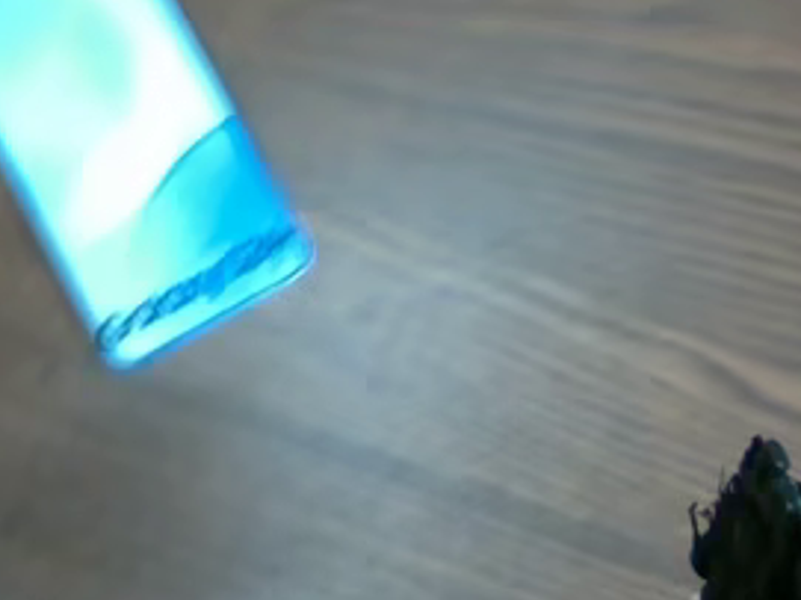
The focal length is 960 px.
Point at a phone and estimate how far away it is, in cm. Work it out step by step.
Position in the image: (66, 42)
Edge pixels: (3, 170), (205, 59)
Apparent span = √((205 - 3)² + (170 - 59)²) = 230 px
Actual span ≈ 7.5 cm
Depth = focal length · actual span / apparent span = 960 · 7.5 / 230 = 31.3 cm
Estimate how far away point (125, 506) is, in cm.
30.5
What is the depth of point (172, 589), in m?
0.30
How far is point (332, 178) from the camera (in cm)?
33.1
